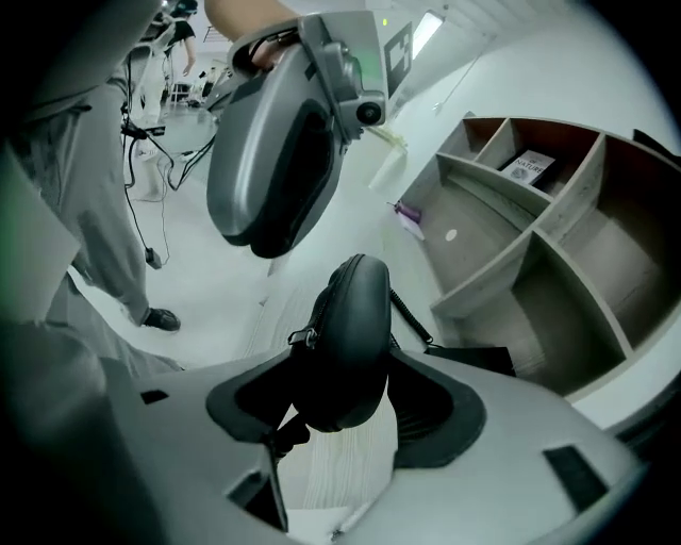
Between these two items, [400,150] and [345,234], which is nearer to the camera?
[345,234]

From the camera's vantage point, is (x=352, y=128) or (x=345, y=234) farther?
(x=345, y=234)

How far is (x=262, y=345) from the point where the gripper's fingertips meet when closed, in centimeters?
8.7

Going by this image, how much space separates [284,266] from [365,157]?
49.51 inches

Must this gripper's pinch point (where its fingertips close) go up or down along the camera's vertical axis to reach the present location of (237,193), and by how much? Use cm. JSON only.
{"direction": "up", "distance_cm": 8.0}

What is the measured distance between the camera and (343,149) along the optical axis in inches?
4.44

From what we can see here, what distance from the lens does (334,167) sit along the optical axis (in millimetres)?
105

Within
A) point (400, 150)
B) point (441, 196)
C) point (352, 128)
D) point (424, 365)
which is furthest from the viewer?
point (400, 150)

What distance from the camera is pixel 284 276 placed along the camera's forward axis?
0.215 metres

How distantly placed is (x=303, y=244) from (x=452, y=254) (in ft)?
1.615

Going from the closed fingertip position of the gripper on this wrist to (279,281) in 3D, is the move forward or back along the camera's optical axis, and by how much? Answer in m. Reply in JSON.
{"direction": "forward", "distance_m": 0.099}

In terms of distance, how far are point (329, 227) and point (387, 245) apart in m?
0.184

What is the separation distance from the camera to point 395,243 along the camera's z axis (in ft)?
1.589

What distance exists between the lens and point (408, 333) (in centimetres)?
25.9

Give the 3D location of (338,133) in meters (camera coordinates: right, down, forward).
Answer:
(-0.002, -0.103, 0.097)

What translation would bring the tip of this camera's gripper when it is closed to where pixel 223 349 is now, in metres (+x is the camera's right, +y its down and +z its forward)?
(-0.106, 0.020, 0.019)

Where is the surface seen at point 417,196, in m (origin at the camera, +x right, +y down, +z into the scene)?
(0.376, -0.383, 0.716)

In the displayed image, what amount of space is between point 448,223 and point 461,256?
0.179 meters

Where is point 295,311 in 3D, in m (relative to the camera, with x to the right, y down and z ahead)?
(-0.058, 0.047, 0.190)

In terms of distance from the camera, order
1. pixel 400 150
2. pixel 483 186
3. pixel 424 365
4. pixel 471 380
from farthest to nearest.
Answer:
pixel 400 150 → pixel 483 186 → pixel 424 365 → pixel 471 380

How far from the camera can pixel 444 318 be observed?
353 mm

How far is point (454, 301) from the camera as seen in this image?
32.0 centimetres

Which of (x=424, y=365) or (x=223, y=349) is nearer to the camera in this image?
(x=424, y=365)

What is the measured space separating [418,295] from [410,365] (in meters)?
0.311

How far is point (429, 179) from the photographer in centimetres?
65.1

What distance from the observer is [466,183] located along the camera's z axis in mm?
496

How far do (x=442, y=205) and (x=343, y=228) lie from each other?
21.10 inches
